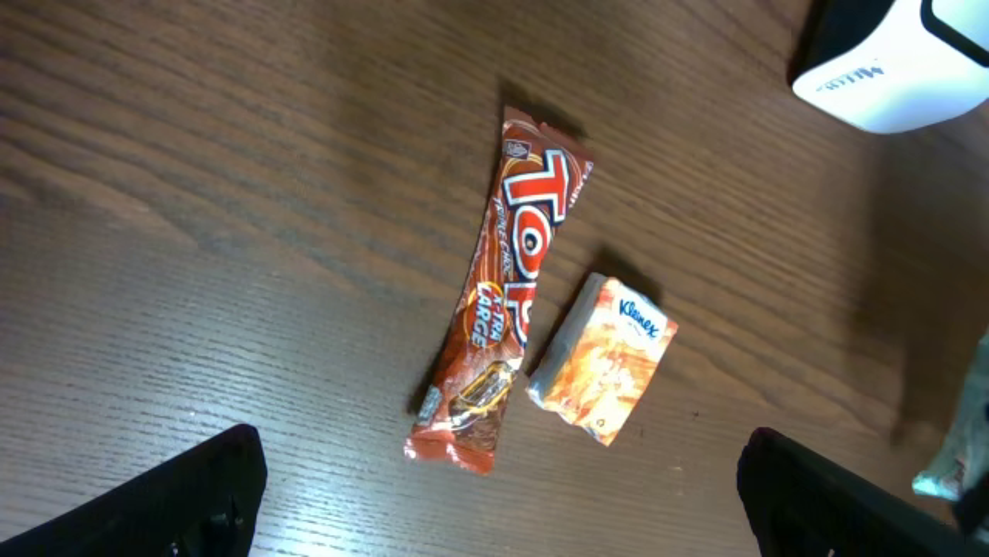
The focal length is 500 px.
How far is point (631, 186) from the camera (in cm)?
27.5
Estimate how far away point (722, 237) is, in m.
0.297
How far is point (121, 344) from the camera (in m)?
0.215
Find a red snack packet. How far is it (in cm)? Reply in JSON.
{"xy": [544, 169], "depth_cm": 22.6}
